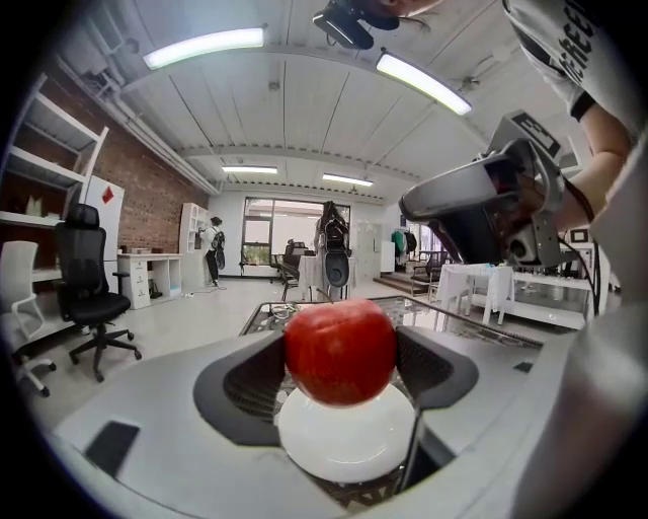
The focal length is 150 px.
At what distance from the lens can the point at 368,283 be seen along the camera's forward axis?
13.496 feet

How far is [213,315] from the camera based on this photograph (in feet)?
4.931

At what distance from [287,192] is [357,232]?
233.2 cm

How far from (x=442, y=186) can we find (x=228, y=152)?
11.012 feet

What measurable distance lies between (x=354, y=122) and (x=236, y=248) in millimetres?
3888

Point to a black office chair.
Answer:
(87,295)

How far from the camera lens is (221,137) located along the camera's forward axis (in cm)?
183.1

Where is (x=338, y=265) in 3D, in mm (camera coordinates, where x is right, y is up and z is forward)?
(54, -96, 1772)

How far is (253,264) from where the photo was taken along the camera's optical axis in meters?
3.927

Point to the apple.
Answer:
(339,349)

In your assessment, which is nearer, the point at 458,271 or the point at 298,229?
the point at 458,271

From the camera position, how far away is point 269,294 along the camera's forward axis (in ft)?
8.601

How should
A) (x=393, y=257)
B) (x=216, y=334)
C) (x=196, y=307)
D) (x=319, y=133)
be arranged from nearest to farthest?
(x=216, y=334) < (x=196, y=307) < (x=319, y=133) < (x=393, y=257)

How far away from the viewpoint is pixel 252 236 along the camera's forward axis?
3918 millimetres

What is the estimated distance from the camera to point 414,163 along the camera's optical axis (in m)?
2.640

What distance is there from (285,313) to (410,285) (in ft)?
11.394

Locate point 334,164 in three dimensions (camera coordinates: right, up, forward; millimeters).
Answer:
(10, 1800, 2732)

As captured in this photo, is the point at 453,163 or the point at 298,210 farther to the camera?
the point at 298,210

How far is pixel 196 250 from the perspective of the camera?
264.4 cm

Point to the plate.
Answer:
[344, 450]
